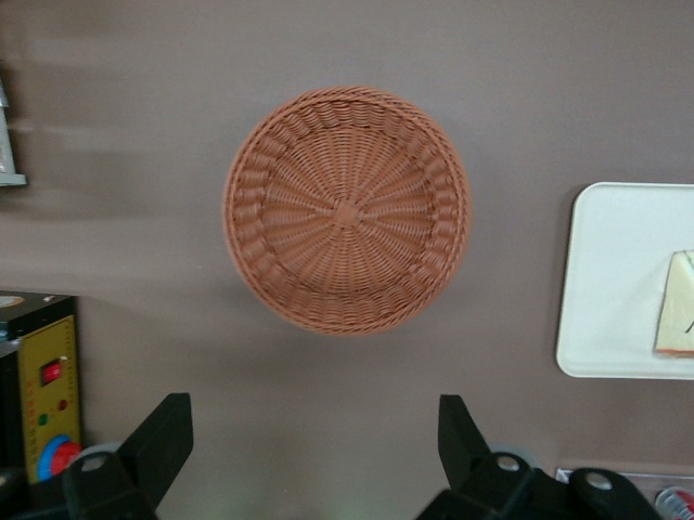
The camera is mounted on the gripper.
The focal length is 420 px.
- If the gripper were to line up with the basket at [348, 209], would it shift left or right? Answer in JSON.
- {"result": "right"}
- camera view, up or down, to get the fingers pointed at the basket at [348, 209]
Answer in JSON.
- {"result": "up"}
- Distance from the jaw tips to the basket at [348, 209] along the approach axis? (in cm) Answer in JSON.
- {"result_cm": 38.7}
